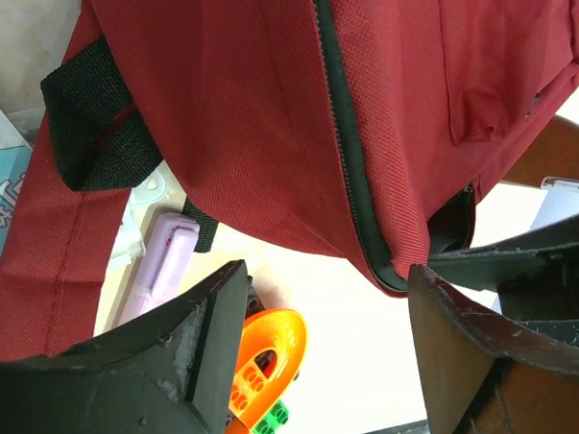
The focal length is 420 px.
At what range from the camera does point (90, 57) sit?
16.8 cm

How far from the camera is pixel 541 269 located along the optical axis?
0.728ft

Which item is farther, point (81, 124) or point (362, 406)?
point (362, 406)

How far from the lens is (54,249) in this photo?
0.575 ft

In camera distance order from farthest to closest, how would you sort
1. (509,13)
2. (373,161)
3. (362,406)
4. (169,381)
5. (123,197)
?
(362,406), (509,13), (123,197), (373,161), (169,381)

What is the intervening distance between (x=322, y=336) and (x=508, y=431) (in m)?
0.343

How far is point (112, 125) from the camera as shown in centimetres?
18.6

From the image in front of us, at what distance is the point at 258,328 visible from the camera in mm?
280

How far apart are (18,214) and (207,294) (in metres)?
0.101

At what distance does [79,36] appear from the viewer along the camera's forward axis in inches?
6.74

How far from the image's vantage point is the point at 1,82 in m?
0.163

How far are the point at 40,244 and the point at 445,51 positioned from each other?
245 mm

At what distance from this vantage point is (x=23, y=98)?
0.169m

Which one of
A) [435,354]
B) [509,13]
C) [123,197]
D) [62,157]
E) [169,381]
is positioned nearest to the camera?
[169,381]

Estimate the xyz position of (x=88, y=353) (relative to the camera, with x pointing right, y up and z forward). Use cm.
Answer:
(-3.3, -2.3, 7.1)

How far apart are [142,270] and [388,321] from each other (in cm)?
34.0

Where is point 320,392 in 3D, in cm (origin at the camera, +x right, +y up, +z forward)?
(3.3, -18.4, 43.1)

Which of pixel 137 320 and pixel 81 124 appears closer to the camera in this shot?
pixel 137 320

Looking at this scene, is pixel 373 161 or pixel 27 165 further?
pixel 27 165

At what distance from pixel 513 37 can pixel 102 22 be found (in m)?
0.242

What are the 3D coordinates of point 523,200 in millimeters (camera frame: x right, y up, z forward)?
(433, 31, 729)

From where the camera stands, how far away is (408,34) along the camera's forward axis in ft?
0.759

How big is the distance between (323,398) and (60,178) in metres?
0.366
